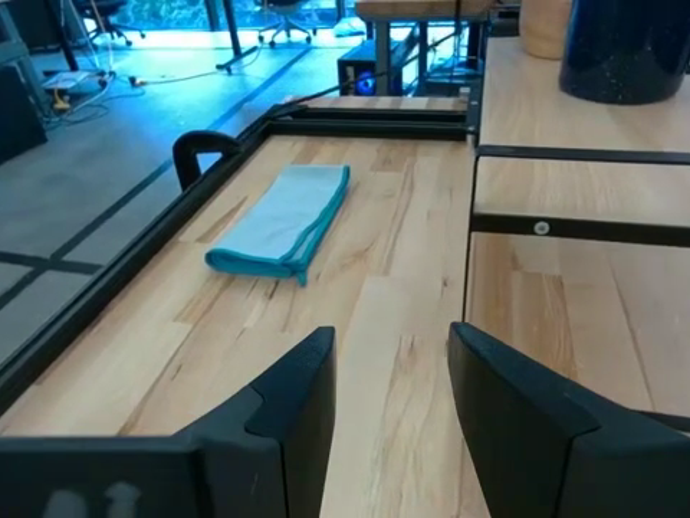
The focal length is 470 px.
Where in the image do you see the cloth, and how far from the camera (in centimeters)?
[278,216], 50.9 centimeters

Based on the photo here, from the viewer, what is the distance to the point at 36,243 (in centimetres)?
208.5

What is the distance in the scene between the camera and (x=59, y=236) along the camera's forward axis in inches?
83.38

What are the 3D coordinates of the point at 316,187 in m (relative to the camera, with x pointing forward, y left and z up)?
(0.555, 0.033, 0.084)

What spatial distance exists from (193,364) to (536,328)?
10.87 inches

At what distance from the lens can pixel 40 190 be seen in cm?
251.9

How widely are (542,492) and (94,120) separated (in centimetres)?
392.8

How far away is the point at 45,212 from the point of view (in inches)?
91.28

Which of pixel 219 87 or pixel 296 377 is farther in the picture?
pixel 219 87

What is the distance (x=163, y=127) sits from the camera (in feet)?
10.322

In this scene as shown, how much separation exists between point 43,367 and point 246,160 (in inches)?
15.27

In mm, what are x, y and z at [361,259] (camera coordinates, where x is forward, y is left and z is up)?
(463, -16, -1)

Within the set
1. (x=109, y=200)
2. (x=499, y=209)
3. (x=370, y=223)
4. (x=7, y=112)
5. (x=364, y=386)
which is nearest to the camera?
(x=499, y=209)

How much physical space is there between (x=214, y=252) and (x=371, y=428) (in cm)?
23.6

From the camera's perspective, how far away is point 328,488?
0.919 ft

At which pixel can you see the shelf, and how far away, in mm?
[615,130], 312 mm

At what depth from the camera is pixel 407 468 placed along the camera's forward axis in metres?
0.287

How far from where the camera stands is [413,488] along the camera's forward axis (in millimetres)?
277

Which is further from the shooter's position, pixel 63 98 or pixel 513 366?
pixel 63 98

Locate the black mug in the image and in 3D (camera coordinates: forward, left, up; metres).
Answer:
(630, 52), at (0.330, -0.204, 0.147)
